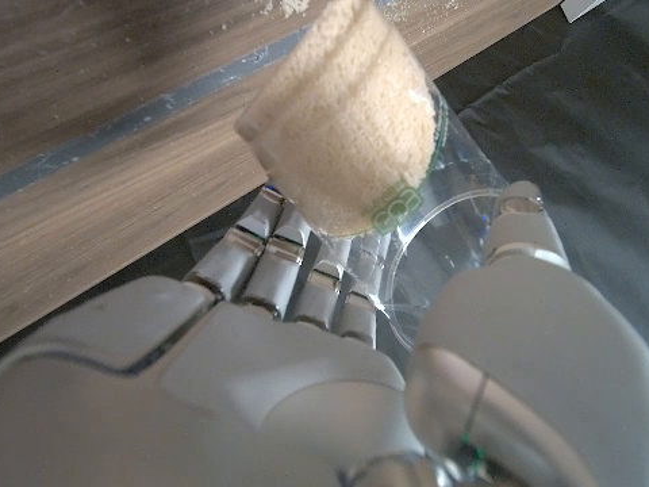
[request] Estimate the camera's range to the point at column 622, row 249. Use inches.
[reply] About 23.5 in
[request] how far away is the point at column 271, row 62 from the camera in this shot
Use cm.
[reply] About 21.9 cm
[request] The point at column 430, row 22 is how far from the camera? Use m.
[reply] About 0.322 m
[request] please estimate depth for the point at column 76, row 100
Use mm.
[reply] About 156 mm
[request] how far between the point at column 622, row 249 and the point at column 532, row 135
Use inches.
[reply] About 12.0 in
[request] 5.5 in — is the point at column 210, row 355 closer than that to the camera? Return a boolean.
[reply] True
